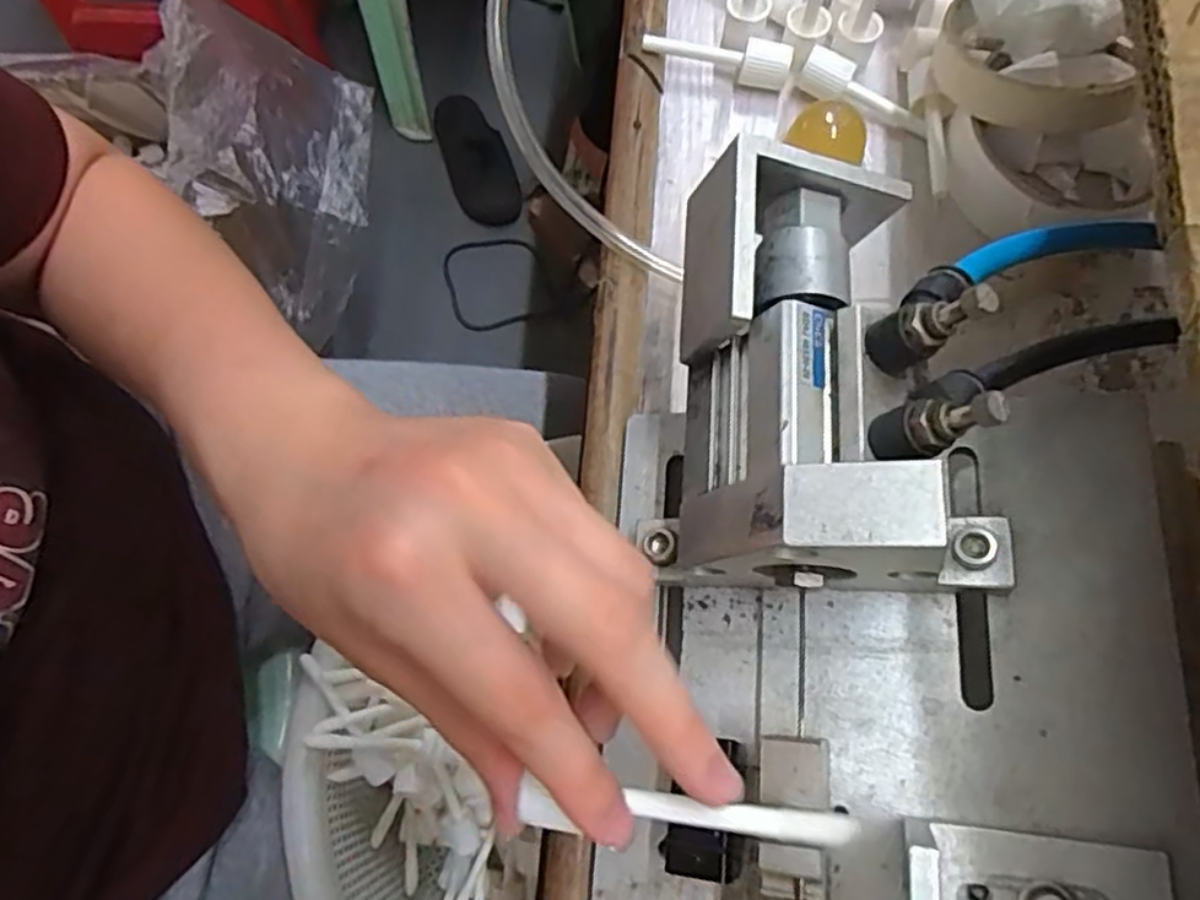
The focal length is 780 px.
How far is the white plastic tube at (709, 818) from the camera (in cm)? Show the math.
Edge pixels: (517, 801), (852, 842)
True size across the view ≈ 8.3 cm
Size in pixels = sqrt((852 - 517)^2 + (842 - 801)^2) = 337 px
Distance = focal length * true size / size in pixels = 780 * 8.3 / 337 = 19.2 cm
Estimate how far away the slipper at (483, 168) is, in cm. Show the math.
Edge pixels: (454, 95), (500, 226)
True size across the view ≈ 20.7 cm
Size in pixels = sqrt((500 - 454)^2 + (226 - 95)^2) = 139 px
Distance = focal length * true size / size in pixels = 780 * 20.7 / 139 = 116.2 cm
